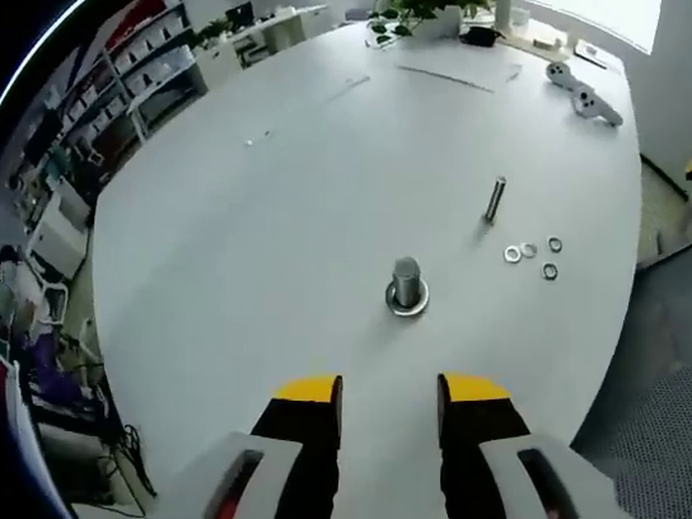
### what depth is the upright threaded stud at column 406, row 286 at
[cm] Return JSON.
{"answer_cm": 18.5}

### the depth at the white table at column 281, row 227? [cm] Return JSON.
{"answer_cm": 31.2}

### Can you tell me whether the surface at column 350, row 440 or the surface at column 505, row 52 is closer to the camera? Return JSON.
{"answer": "surface at column 350, row 440"}

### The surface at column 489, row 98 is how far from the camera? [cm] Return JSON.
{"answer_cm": 37.7}

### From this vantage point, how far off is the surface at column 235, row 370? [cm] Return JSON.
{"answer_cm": 23.8}

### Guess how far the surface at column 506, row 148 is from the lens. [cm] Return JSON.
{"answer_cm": 30.3}

